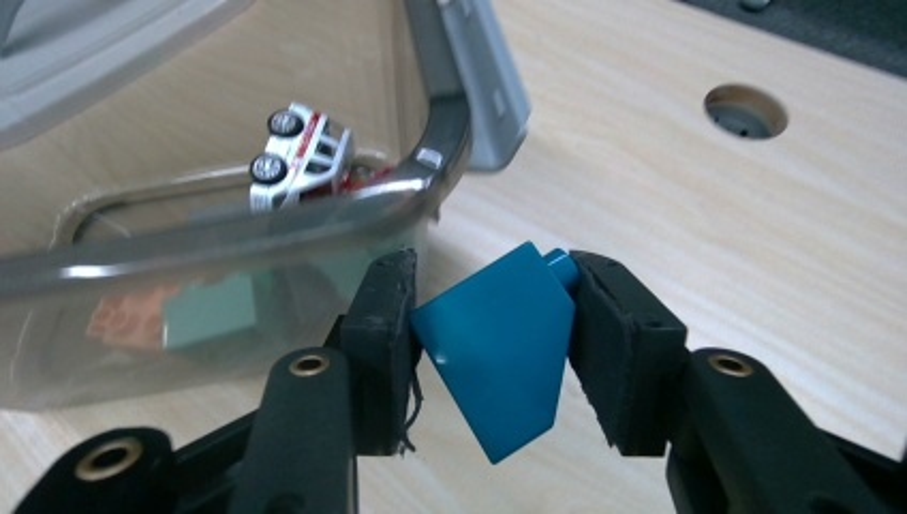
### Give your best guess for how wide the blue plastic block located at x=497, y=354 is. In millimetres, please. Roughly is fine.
27 mm

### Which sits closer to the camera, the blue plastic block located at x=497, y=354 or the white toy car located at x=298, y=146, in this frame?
the blue plastic block

